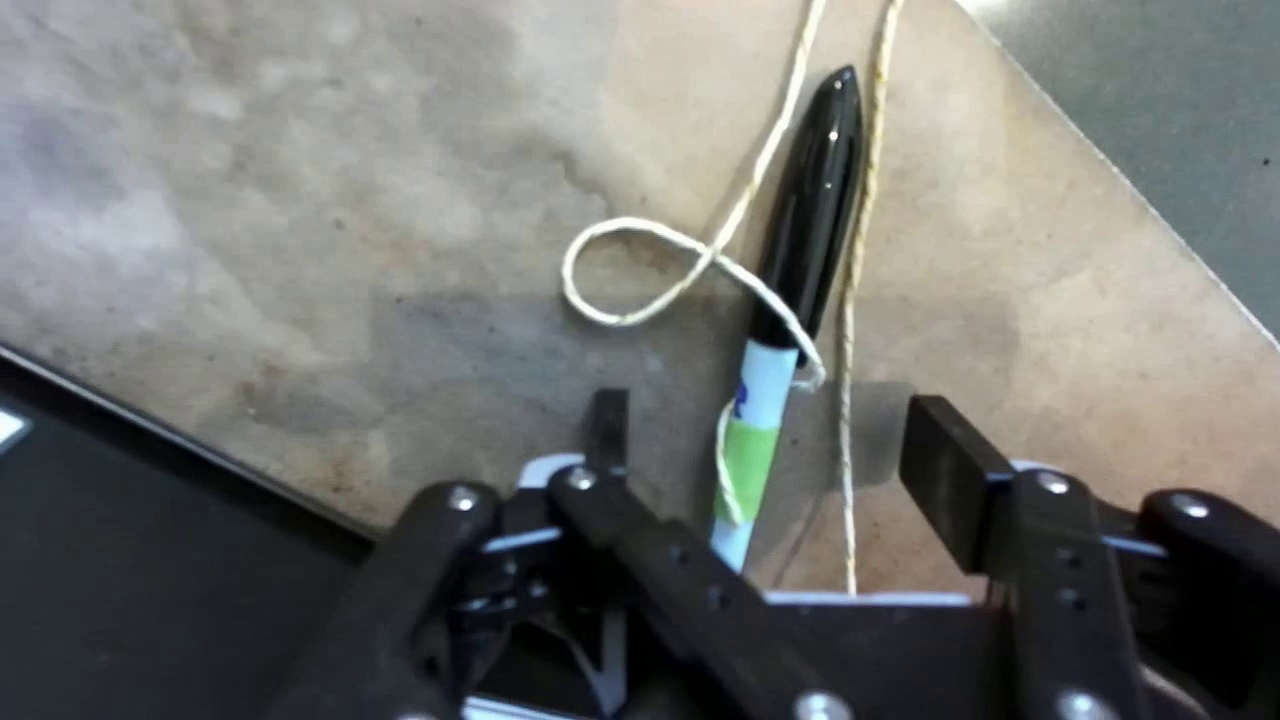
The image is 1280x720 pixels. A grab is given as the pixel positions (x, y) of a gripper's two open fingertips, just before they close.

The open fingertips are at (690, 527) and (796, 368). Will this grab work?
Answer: No

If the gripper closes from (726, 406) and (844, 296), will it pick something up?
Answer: No

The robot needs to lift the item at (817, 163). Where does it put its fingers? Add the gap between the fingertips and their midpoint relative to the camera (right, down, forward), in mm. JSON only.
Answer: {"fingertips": [[693, 331], [875, 336]], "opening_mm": 41, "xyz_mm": [32, -6, 163]}

